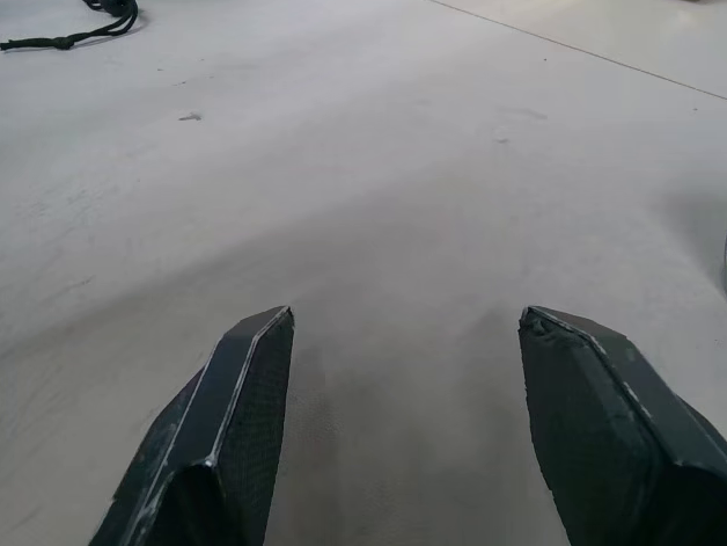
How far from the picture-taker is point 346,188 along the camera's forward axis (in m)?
0.16

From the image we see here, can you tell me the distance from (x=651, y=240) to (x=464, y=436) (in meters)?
0.09

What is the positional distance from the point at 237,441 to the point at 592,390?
5.3 cm

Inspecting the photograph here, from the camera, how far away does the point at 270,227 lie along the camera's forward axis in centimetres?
14.5

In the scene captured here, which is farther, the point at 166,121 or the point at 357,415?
the point at 166,121

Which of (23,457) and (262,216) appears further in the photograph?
(262,216)

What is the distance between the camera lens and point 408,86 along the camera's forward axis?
0.21 metres

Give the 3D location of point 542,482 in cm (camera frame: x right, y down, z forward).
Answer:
(3.4, 3.9, 8.5)

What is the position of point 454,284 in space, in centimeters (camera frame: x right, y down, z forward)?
(2.6, 0.3, 12.8)

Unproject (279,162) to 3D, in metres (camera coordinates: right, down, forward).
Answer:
(-0.031, -0.041, 0.168)

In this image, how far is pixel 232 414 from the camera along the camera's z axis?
2.46 inches

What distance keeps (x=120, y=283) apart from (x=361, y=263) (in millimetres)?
70

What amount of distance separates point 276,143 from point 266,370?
0.392 ft

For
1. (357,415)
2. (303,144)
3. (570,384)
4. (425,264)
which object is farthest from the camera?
(303,144)

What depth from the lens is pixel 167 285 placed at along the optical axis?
129 millimetres

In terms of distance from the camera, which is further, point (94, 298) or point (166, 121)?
point (166, 121)

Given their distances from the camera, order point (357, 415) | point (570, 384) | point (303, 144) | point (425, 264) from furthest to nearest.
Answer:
1. point (303, 144)
2. point (425, 264)
3. point (357, 415)
4. point (570, 384)

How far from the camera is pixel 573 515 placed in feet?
0.23

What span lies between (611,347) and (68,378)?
11.8 cm

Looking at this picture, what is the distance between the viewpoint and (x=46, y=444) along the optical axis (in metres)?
0.10

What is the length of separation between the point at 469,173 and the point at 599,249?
0.05 m

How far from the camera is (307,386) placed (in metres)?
0.10

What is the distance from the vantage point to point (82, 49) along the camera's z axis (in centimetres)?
23.9
